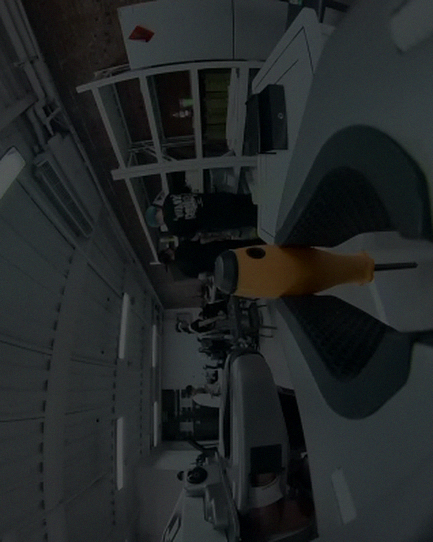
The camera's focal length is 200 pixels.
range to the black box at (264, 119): 0.74 m
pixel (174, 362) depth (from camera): 5.57 m
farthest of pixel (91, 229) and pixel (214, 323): Pixel (214, 323)
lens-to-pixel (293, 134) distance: 0.64 m
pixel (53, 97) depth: 1.34 m
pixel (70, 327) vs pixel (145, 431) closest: Pixel (70, 327)
